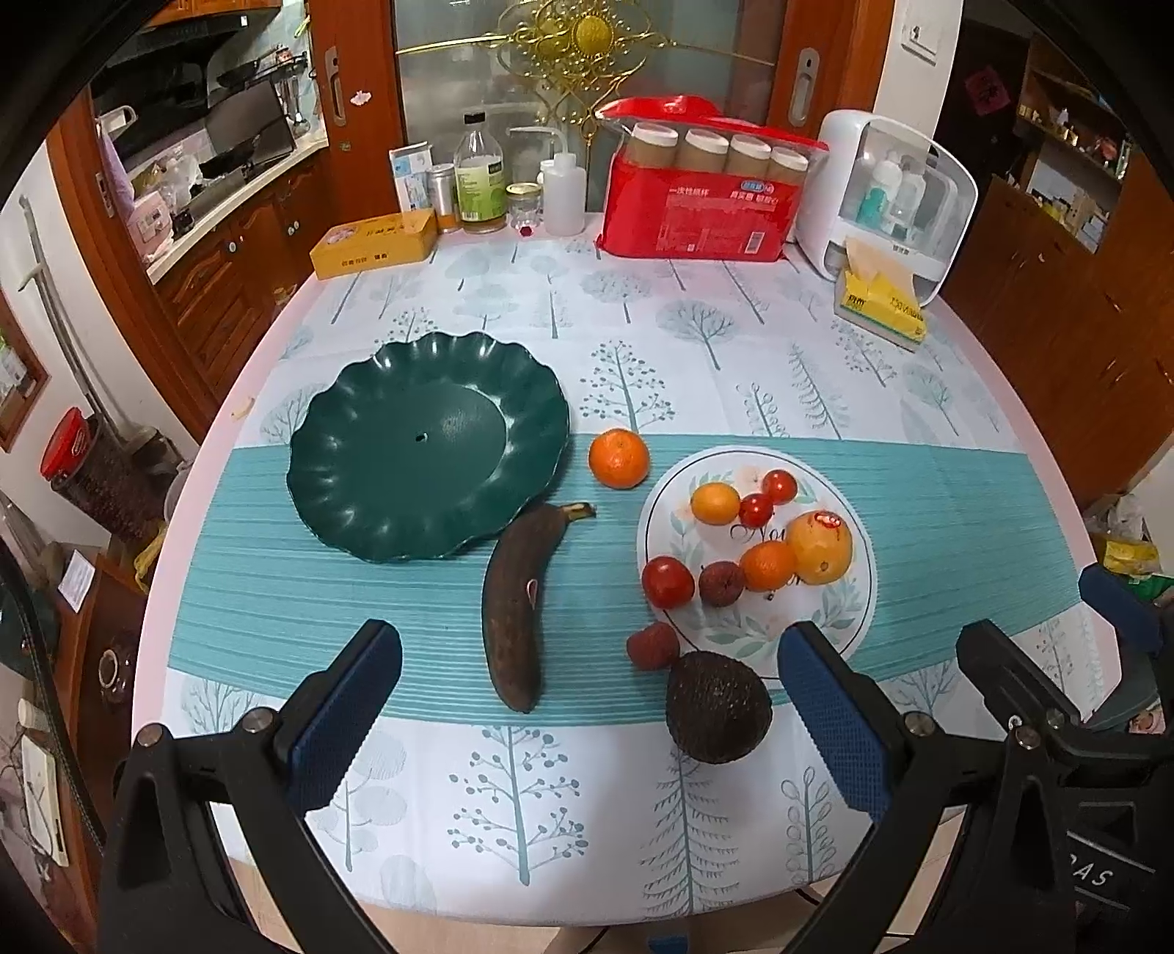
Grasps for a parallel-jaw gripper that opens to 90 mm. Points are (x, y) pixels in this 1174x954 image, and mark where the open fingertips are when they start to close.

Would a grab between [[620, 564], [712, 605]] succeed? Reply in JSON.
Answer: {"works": false, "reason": "blocked"}

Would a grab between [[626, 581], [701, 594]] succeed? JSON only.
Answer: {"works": false, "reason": "blocked"}

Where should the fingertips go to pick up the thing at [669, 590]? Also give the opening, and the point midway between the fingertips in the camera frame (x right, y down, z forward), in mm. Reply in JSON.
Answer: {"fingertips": [[643, 558], [685, 619]], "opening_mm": 52, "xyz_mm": [53, 61, 297]}

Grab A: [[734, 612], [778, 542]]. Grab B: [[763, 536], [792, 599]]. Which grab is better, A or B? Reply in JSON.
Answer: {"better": "B", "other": "finger_hits_object"}

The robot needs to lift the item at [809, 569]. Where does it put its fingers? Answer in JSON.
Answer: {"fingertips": [[768, 531], [807, 591]]}

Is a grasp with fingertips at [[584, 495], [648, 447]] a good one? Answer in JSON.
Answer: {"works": true}

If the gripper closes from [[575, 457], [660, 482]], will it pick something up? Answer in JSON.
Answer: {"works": true}

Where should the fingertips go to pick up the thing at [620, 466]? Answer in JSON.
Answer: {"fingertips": [[575, 463], [660, 477]]}

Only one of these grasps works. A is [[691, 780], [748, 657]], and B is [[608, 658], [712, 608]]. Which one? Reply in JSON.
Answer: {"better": "A", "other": "off_balance"}

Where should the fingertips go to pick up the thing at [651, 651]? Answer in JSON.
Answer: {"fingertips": [[645, 713], [768, 682]]}

